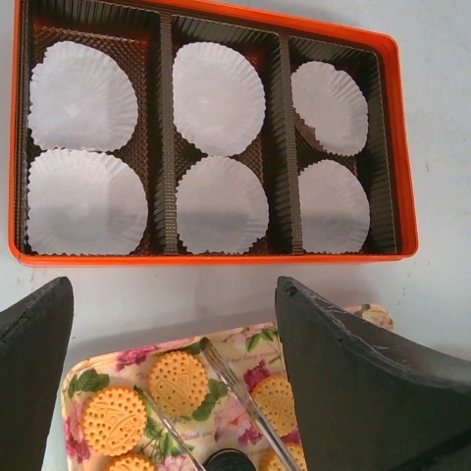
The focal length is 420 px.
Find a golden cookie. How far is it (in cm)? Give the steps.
Pixel: (113, 411)
Edges: (82, 421), (145, 421)
Span in pixels = 145 - 82 = 63 px
Actual span: about 4.5 cm
Depth = focal length * actual span / span in pixels = 420 * 4.5 / 63 = 30.0 cm
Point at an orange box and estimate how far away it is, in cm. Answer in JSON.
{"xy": [153, 25], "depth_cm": 33.2}
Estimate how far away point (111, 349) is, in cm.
32.3
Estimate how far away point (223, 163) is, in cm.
34.6
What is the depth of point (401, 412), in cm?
6.6
